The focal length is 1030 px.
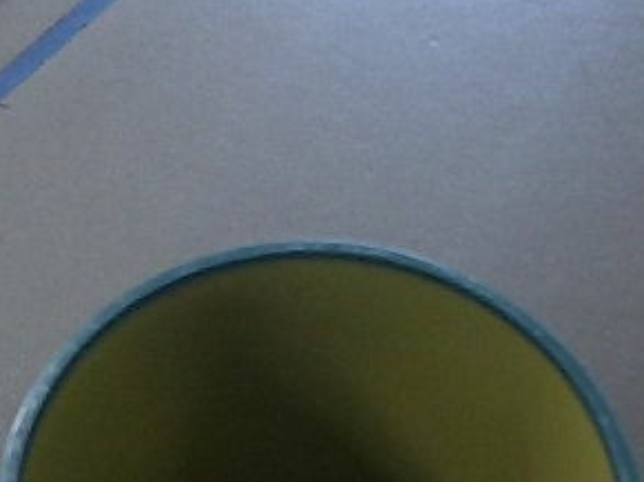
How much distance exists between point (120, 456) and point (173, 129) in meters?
0.169

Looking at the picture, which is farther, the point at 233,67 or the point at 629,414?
the point at 233,67

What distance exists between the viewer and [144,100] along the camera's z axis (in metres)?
0.328

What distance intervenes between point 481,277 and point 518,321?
0.133m

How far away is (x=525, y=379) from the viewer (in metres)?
0.156

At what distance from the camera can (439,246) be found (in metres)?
0.292

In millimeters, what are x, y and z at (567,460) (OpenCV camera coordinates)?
(36, 32, 152)

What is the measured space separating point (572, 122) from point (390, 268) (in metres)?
0.193

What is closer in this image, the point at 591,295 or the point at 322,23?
the point at 591,295

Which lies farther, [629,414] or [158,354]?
[629,414]

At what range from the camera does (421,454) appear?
182 mm

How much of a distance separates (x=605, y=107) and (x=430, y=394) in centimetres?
19.5

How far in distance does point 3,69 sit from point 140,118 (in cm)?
5.2

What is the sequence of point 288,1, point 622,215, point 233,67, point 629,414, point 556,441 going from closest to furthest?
point 556,441 → point 629,414 → point 622,215 → point 233,67 → point 288,1

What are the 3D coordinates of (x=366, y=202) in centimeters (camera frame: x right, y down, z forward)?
(1.3, -1.1, 30.2)

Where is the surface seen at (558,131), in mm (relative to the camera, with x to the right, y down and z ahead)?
(74, -34, 330)

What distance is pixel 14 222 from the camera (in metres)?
0.288

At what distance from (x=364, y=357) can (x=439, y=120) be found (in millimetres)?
171

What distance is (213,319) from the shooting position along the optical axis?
0.532ft

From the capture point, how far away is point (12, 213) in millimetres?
290

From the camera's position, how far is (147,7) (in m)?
0.363

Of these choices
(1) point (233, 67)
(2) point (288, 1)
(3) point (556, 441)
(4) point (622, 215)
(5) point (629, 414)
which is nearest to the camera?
(3) point (556, 441)

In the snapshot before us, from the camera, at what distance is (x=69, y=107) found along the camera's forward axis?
1.062 ft
